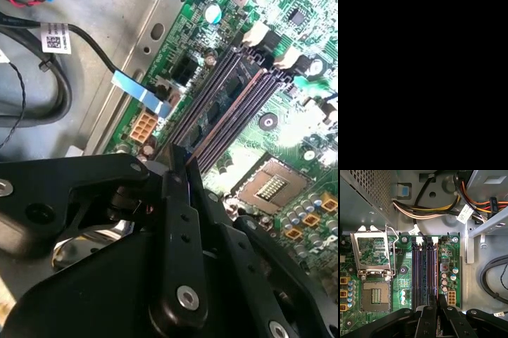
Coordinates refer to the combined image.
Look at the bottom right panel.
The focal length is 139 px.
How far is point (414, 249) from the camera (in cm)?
19.0
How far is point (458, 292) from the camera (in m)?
0.194
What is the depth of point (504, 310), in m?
0.204
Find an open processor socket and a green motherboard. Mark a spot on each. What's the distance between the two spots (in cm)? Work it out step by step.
Open processor socket: pixel (376, 294), depth ≈ 19.4 cm
Green motherboard: pixel (406, 275), depth ≈ 19.6 cm
Difference in the image plane ≈ 4.9 cm
Depth difference = 19.6 − 19.4 = 0.2 cm
Straight-line distance = √(difference in the image plane² + depth difference²) = √(4.9² + 0.2²) = 4.9 cm
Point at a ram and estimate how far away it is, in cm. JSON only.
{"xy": [435, 291], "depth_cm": 18.2}
